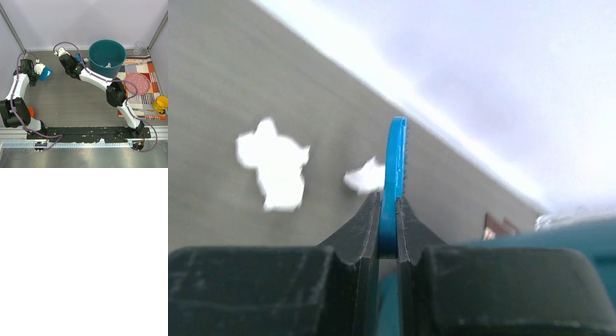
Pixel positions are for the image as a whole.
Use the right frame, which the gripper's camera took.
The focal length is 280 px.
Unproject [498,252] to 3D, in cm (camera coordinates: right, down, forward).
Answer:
(1.3, 1.1, 3.4)

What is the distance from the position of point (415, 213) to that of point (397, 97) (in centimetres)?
19.1

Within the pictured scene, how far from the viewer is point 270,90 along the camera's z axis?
0.319 m

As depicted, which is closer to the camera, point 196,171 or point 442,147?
point 196,171

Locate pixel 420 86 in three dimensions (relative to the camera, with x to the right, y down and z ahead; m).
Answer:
(0.046, -0.133, 0.454)

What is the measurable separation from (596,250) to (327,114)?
310mm

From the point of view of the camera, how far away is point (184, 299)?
0.030m

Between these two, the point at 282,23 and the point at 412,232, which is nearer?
the point at 412,232

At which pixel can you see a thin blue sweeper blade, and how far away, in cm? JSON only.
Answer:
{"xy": [393, 161], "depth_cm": 15.4}

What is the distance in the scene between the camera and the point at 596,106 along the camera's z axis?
40.5cm

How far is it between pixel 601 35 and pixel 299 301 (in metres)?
0.420

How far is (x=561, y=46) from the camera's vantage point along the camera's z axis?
13.38 inches

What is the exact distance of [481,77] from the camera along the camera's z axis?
41.0 cm

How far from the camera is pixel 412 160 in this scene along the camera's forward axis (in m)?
0.433

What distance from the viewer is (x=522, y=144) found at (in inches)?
20.47

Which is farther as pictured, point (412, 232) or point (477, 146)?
point (477, 146)

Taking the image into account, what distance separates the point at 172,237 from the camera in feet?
0.760

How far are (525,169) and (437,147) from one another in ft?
0.776
